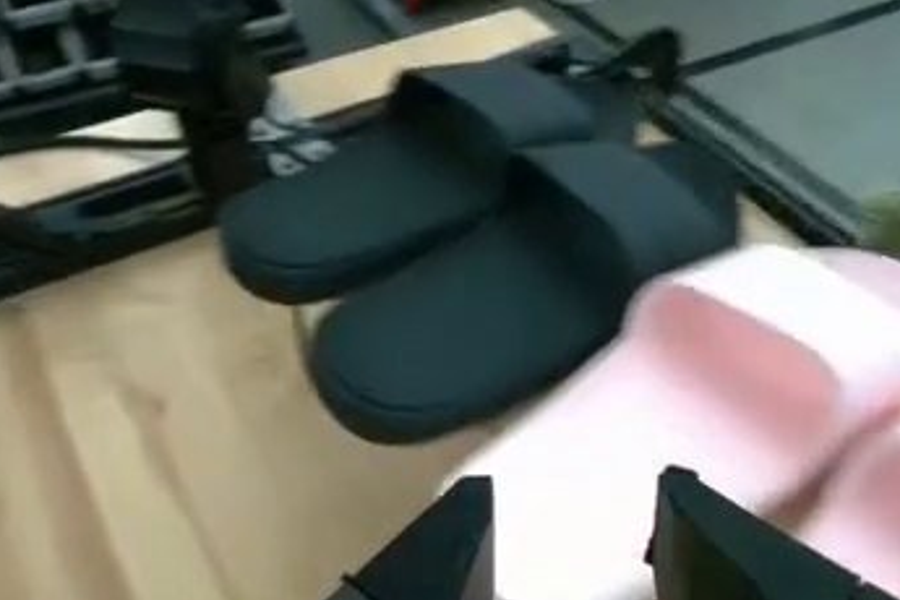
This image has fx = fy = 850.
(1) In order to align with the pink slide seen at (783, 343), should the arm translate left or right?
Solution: Right, no doubt.
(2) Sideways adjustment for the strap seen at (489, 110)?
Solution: I'd say 1.1 cm left.
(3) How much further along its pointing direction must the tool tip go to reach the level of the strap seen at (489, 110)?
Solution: 32.5 cm.
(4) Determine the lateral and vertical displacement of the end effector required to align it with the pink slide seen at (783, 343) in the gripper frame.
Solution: To line the gripper up with the pink slide seen at (783, 343) in its own frame, it should move 9.6 cm right and 4.4 cm down.
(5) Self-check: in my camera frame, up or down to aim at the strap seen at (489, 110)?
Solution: Shift up, then it points at the strap seen at (489, 110).
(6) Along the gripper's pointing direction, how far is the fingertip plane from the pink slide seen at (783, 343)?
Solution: Roughly 19.3 cm ahead of the tips.
